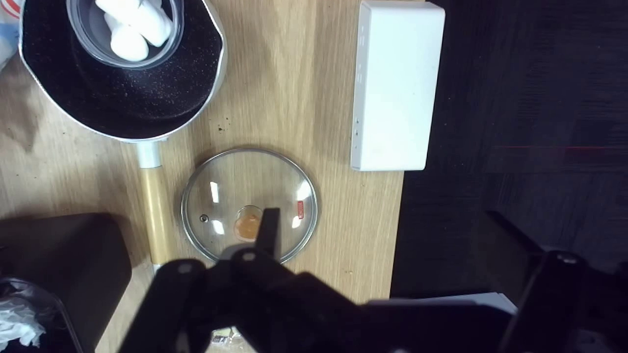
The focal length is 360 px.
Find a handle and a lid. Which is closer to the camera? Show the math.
Handle: pixel (160, 224), depth ≈ 39.2 cm
Lid: pixel (249, 180), depth ≈ 44.9 cm
Comparison: 39.2 < 44.9
Closer to the camera: handle
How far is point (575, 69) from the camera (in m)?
1.33
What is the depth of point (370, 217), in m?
0.49
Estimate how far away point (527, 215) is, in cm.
151.9
